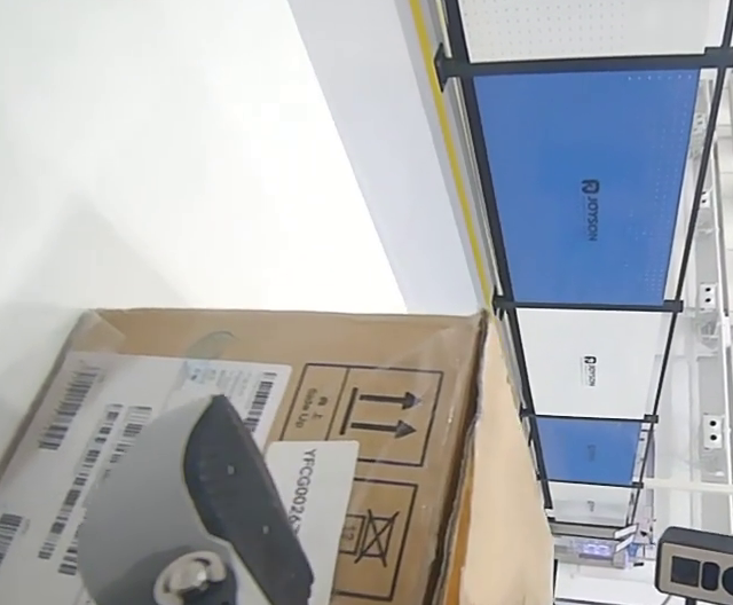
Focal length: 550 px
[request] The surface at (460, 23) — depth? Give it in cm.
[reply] 231.0 cm
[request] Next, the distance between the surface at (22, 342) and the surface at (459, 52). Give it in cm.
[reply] 245.0 cm
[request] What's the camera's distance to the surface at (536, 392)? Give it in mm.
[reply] 3974 mm
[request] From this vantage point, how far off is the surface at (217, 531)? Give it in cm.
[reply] 8.3 cm
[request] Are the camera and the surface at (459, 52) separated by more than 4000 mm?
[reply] No
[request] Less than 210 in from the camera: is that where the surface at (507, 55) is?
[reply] Yes
